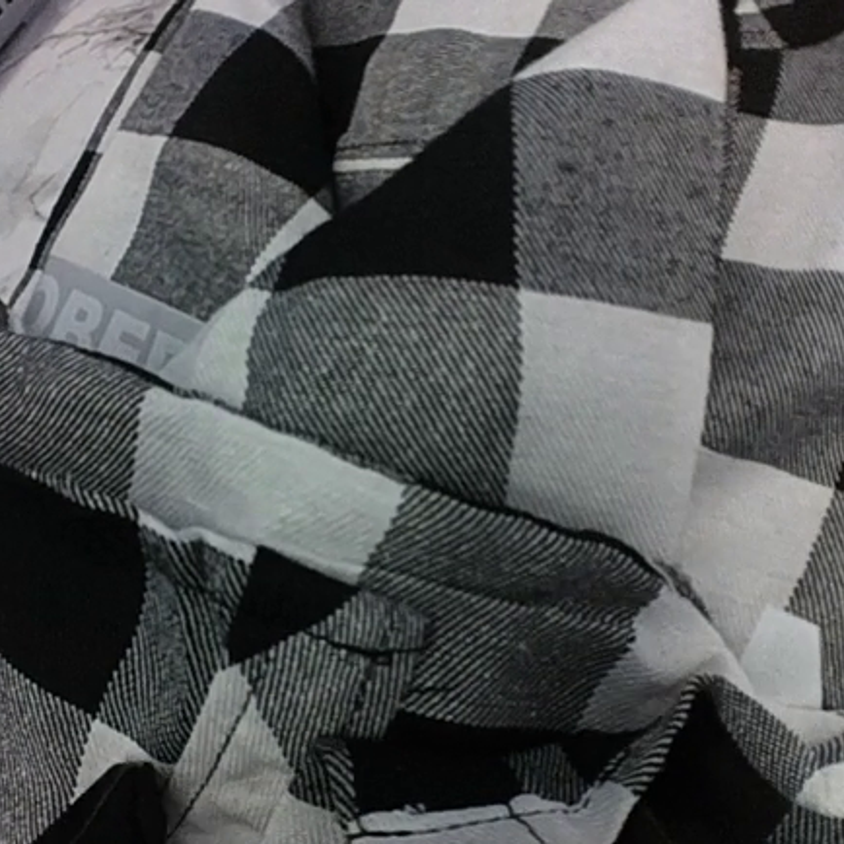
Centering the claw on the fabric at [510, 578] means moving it 0.7 in to the right and 1.6 in up.
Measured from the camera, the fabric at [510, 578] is 3.2 in away.
